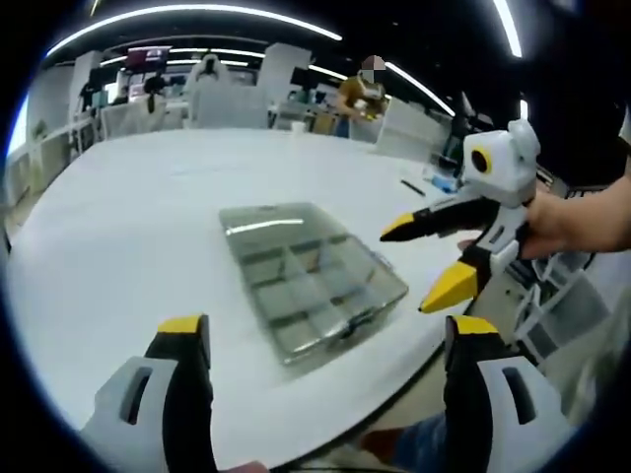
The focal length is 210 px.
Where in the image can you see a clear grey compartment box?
[311,281]

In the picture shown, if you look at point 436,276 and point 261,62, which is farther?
point 261,62

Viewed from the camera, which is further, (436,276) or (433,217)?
(436,276)

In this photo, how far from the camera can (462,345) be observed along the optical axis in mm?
66

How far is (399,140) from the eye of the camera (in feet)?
4.000

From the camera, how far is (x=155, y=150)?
518 millimetres

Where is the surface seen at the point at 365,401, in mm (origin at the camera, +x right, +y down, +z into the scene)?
(39, 166, 148)

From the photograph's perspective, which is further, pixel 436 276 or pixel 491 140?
pixel 436 276

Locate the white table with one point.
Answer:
[138, 217]

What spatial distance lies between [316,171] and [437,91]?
190.42 inches

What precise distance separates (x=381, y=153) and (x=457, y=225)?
1.108 meters

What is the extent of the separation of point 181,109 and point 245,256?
2585 mm

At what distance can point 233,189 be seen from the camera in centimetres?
41.2

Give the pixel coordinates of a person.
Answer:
(360,94)

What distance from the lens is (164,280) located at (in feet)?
0.641

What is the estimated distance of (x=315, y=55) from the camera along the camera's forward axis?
341.7cm

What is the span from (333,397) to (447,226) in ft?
0.691

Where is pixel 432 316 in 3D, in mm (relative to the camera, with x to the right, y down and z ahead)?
(157, 128, 257)

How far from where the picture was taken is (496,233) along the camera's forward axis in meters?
0.137

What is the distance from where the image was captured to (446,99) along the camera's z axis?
137.92 inches
